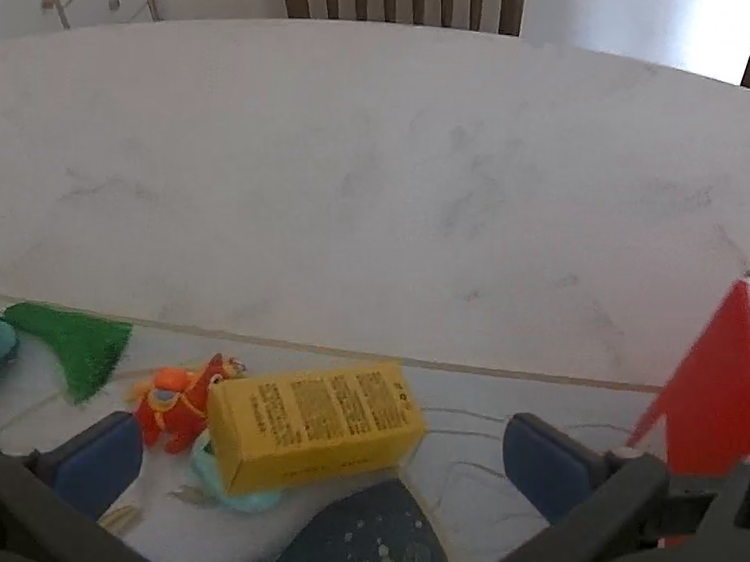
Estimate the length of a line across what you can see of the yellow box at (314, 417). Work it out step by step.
Real size: about 4.0 cm
Edge pixels: (308, 371), (324, 479)
Size in pixels = sqrt((324 - 308)^2 + (479 - 371)^2) = 109 px
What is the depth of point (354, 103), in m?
0.378
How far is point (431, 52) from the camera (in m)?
0.411
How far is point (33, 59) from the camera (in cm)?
48.3
